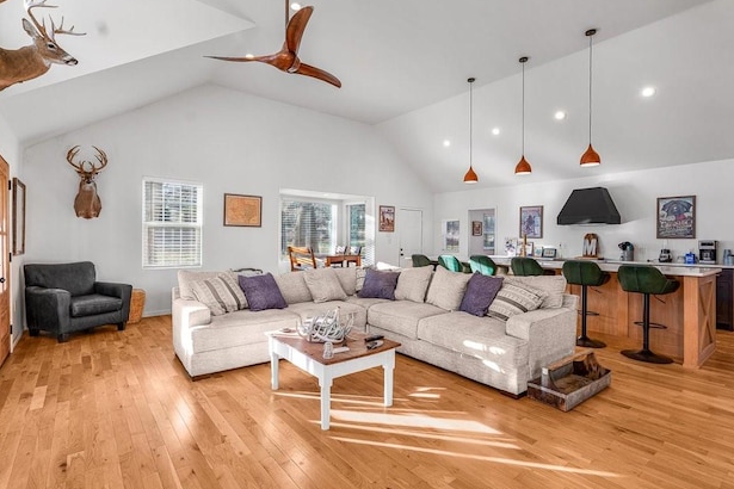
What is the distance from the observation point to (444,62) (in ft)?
17.3

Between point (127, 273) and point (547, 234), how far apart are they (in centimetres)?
765

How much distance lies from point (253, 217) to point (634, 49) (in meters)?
6.01

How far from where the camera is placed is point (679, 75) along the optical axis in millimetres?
4697

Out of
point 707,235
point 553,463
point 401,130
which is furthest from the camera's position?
point 401,130

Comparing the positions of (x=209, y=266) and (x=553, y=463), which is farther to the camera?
(x=209, y=266)

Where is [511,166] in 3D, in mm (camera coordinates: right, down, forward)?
(2916, -1578, 7656)

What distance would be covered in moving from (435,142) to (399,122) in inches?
34.4

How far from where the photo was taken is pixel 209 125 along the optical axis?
633cm

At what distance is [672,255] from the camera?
6.15m

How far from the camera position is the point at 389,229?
8.98m

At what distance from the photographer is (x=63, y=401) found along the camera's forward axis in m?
2.92

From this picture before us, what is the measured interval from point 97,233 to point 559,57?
6862mm

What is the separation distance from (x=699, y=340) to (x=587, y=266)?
125 cm

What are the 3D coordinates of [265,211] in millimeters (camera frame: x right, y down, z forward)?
(-1853, -601, 6971)

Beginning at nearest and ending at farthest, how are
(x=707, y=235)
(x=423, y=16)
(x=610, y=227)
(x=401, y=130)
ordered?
1. (x=423, y=16)
2. (x=707, y=235)
3. (x=610, y=227)
4. (x=401, y=130)

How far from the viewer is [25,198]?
4961 millimetres

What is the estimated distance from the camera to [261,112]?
6870 mm

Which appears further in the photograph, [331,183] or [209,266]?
[331,183]

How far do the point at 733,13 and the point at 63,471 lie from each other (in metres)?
6.66

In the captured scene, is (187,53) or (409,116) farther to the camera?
(409,116)

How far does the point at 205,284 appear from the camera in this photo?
3.87 metres

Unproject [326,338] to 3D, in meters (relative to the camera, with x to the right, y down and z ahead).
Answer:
(-0.31, 0.72, 2.94)
